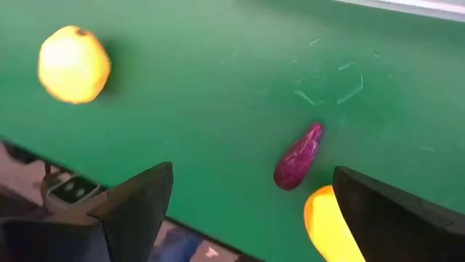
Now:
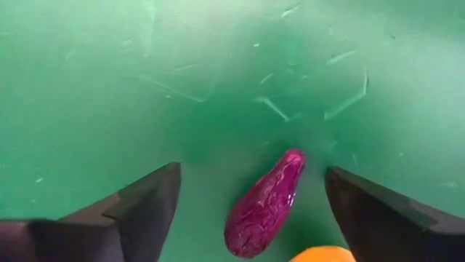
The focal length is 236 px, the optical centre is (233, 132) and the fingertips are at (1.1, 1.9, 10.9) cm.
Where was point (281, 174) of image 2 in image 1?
[309, 136]
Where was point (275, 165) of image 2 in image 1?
[306, 132]
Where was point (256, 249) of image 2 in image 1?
[293, 184]
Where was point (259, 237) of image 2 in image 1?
[295, 175]
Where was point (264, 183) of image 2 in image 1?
[299, 142]
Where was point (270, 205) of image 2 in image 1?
[302, 155]
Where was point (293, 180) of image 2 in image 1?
[316, 140]
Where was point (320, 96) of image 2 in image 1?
[334, 89]
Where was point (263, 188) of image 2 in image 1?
[298, 145]
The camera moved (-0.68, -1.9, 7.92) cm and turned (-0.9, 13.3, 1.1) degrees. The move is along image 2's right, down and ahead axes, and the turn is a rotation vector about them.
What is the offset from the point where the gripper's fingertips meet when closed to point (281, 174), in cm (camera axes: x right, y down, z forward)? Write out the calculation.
In image 1: (309, 136)
Lens distortion: small
Without the rotation = (309, 136) rotated by (0.9, -13.3, -1.1) degrees = (252, 131)
Shift in y = 131 - 174 = -43 px
Pixels from centre = 131 - 132 = -1 px
Depth = (focal length * move down - pixels from centre * move ahead) / shift = (236 * (-1.9) - (-1) * 7.92) / (-43) = (-448.4 - (-7.92)) / (-43) = -440.48 / (-43) = 10.2 cm
Right of the camera = (x - centre x) * depth / focal length = (281 - 233) * 10.2 / 236 = 2.1 cm
Down from the camera = (y - centre y) * depth / focal length = (174 - 132) * 10.2 / 236 = 1.8 cm
From the fingertips = (right, down, depth) - fingertips = (2.1, 1.8, 10.2) - (1.1, 1.9, 10.9) = (1.0, -0.1, -0.7) cm
Would the fingertips close on that exact spot? yes
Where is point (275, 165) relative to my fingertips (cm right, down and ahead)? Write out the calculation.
In image 1: (306, 132)
Lens distortion: small
Without the rotation = (306, 132) rotated by (0.9, -13.3, -1.1) degrees = (249, 128)
Shift in y = 128 - 165 = -37 px
Pixels from centre = 128 - 132 = -4 px
Depth = (focal length * move down - pixels from centre * move ahead) / shift = (236 * (-1.9) - (-4) * 7.92) / (-37) = (-448.4 - (-31.68)) / (-37) = -416.72 / (-37) = 11.3 cm
Right of the camera = (x - centre x) * depth / focal length = (275 - 233) * 11.3 / 236 = 2.0 cm
Down from the camera = (y - centre y) * depth / focal length = (165 - 132) * 11.3 / 236 = 1.6 cm
From the fingertips = (right, down, depth) - fingertips = (2.0, 1.6, 11.3) - (1.1, 1.9, 10.9) = (0.9, -0.3, 0.4) cm
Would the fingertips close on that exact spot? yes
